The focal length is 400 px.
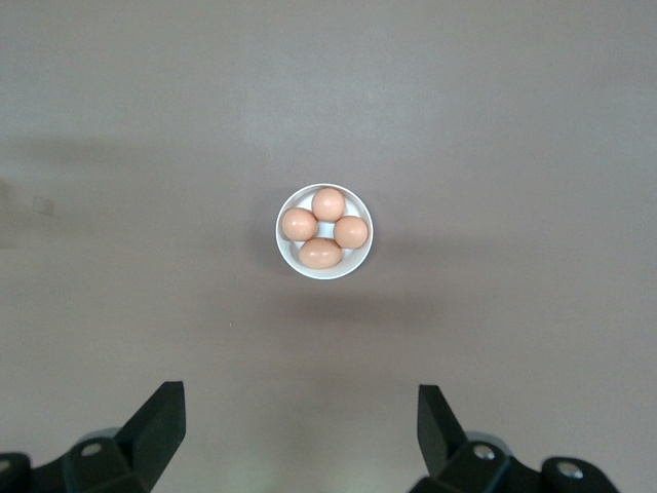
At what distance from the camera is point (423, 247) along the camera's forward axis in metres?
0.535

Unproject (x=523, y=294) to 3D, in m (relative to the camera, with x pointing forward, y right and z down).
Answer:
(0.544, 0.264, 0.064)

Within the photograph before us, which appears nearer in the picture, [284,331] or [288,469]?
[284,331]

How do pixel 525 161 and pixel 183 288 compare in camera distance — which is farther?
pixel 183 288

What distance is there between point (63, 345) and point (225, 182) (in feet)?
1.159

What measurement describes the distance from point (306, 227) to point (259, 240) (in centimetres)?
9.1

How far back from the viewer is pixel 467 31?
47.9 centimetres

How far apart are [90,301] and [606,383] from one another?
75.4cm

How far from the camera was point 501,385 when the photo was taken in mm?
574

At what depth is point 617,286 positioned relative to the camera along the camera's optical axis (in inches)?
21.16

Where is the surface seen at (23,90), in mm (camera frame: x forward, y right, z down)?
(513, -401, -205)

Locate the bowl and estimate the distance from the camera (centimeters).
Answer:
(325,231), 52.5 centimeters

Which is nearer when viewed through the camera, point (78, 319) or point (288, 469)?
point (78, 319)

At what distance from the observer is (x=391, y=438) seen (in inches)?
23.58

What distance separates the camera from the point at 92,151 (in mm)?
526

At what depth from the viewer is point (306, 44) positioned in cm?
48.9

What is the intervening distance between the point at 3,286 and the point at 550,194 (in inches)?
30.45

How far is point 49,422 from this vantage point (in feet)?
2.018
